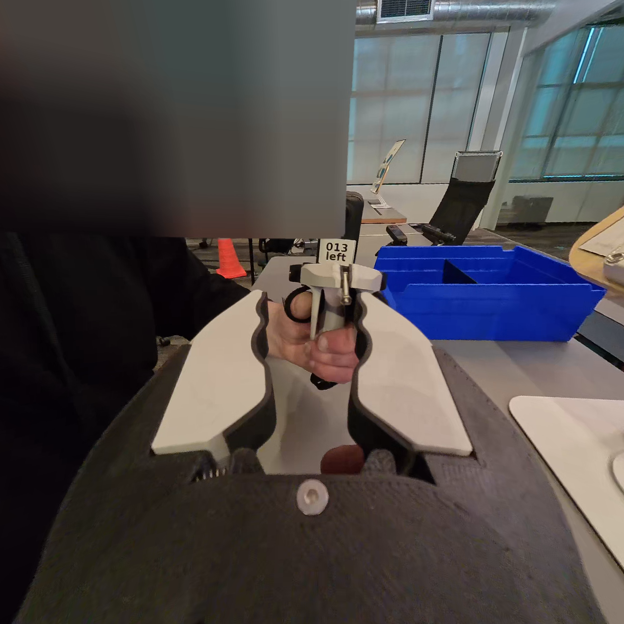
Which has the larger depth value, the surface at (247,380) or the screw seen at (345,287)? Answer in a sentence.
I'd go with the screw seen at (345,287).
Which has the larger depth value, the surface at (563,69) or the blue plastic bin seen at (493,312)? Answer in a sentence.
I'd go with the surface at (563,69).
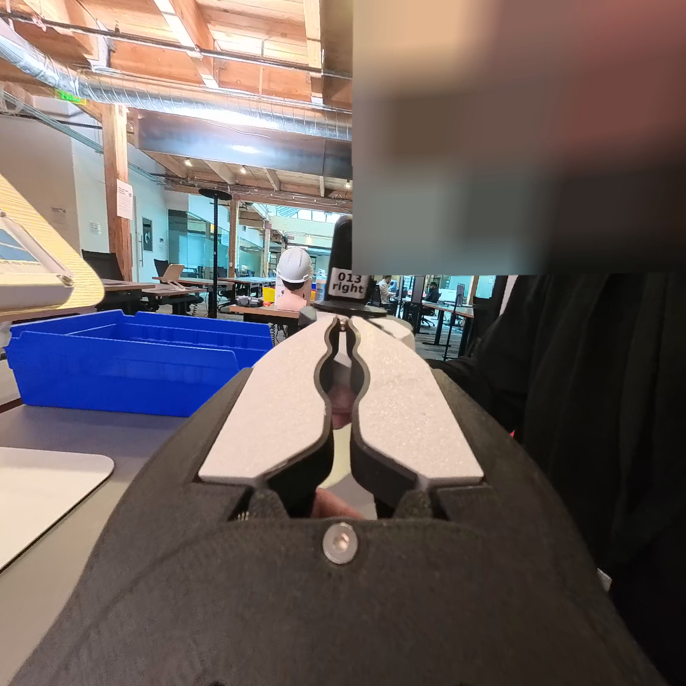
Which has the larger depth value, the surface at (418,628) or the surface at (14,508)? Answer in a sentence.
I'd go with the surface at (14,508).
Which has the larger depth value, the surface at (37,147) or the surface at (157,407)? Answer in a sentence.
I'd go with the surface at (37,147).
